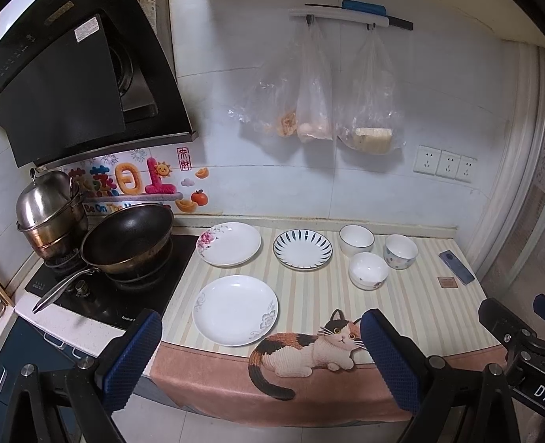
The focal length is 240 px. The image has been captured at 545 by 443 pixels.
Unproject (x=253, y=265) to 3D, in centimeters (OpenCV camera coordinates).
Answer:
(-5.6, 12.9, 70.4)

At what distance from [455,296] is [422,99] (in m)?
0.590

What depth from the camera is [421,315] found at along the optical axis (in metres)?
0.528

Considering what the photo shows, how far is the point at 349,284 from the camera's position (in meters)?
0.635

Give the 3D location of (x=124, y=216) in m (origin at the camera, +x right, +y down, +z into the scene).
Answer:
(-0.503, -0.024, 0.716)

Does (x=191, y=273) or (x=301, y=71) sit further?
(x=191, y=273)

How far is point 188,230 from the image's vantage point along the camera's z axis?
0.854m

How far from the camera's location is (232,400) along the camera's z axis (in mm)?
403

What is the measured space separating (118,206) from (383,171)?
3.307ft

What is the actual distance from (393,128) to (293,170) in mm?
326

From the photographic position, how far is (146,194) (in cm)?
82.4

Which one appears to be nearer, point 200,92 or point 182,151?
point 200,92

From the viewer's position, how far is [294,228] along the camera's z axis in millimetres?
834

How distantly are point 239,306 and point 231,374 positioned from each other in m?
0.185

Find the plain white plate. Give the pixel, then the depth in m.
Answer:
(235, 310), 0.571 m

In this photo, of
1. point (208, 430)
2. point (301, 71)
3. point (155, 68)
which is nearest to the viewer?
point (155, 68)

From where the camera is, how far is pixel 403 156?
0.650m

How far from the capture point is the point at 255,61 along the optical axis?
539mm
